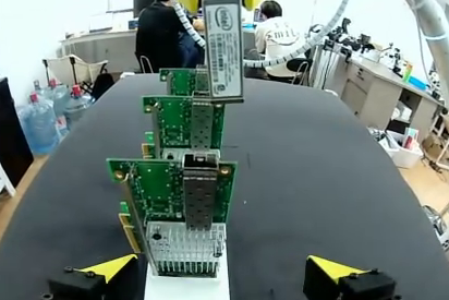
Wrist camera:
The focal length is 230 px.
More than 10 centimeters wide: is that true of the circuit board at pixel x=174, y=112? Answer yes or no.
No.
Give the depth of the circuit board at pixel x=174, y=112 relative to the camera.
17.0 centimeters.
